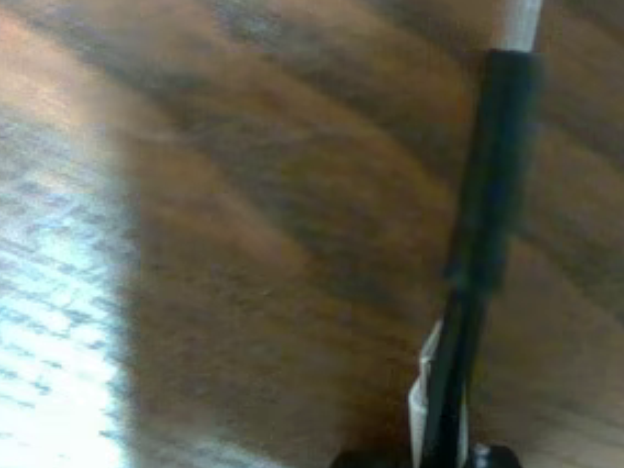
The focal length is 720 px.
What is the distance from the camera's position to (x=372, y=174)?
8.7 cm

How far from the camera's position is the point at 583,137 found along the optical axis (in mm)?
85

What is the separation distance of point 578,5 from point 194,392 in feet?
0.223

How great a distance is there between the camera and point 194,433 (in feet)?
0.316

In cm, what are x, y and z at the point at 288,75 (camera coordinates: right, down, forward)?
(-0.2, -1.9, 8.5)

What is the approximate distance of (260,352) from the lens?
0.093 meters

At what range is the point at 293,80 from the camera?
85 mm

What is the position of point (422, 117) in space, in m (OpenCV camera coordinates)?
(0.014, -0.014, 0.086)

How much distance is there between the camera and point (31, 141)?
0.289ft

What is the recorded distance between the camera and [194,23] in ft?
0.276

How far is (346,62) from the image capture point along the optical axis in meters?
0.084

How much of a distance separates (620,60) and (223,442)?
0.071 m

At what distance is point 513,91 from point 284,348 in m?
0.043

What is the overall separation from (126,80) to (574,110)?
53 mm

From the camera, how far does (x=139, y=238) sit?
0.090m

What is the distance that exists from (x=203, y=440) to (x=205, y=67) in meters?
0.048

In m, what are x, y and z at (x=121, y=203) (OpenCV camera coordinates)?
(-0.022, -0.004, 0.089)
